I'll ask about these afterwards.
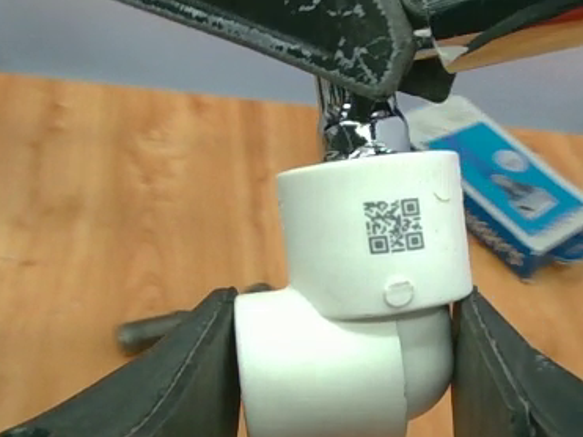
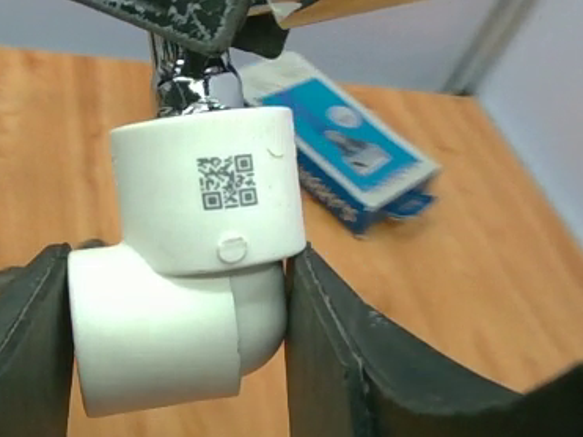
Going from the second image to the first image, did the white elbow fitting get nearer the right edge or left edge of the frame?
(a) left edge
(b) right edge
(b) right edge
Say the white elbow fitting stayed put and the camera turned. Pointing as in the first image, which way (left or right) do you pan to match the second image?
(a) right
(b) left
(a) right
